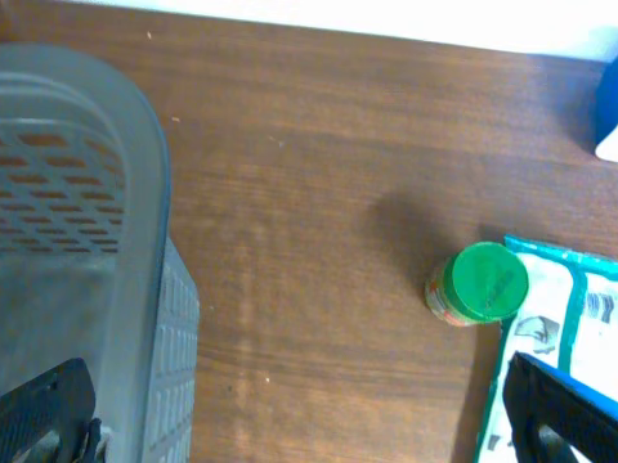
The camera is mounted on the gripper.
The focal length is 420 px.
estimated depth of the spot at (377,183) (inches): 18.6
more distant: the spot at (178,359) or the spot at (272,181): spot at (272,181)
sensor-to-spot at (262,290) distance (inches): 17.0
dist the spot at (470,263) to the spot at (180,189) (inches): 12.1
